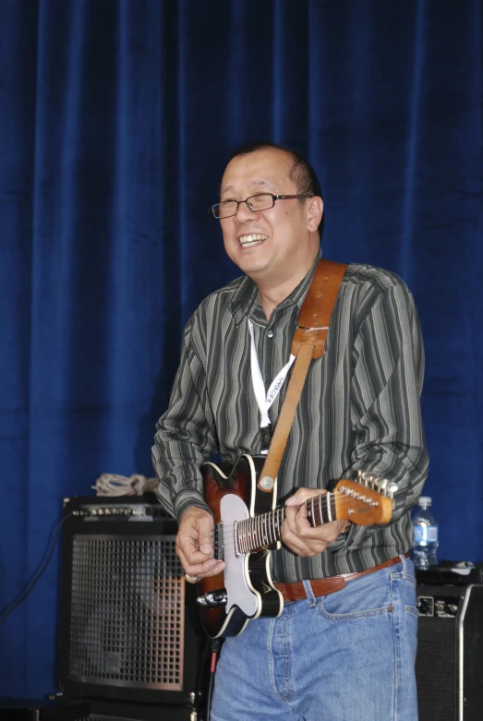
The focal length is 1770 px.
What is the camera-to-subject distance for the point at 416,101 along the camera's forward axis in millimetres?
6828

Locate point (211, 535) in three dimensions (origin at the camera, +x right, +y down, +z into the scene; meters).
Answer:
(-0.07, 0.41, 4.13)

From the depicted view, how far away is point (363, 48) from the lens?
7062 mm

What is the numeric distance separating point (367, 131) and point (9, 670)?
9.14 ft

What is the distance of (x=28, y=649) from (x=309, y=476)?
13.2 ft

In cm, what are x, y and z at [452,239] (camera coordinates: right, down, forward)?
(80, -46, 673)

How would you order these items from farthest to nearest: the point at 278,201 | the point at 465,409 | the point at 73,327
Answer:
the point at 73,327 > the point at 465,409 > the point at 278,201

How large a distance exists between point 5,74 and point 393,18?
214 cm

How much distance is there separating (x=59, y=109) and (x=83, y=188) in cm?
43

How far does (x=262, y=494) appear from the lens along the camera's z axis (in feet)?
12.9

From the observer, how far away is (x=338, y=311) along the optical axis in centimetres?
405

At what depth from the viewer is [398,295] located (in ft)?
12.7

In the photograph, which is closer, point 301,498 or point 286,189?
point 301,498

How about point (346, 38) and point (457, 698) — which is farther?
point (346, 38)

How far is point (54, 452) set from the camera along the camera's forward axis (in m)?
7.73

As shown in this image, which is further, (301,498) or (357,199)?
(357,199)

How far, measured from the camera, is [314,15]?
7.16m

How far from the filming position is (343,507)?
3.22 meters

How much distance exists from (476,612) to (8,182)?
13.0 feet

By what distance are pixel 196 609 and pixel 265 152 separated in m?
1.61

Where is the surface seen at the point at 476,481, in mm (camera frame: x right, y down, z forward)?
(859, 443, 6492)

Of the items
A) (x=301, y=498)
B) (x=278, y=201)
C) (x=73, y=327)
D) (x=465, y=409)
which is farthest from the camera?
(x=73, y=327)

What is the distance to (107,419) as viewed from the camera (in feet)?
25.1
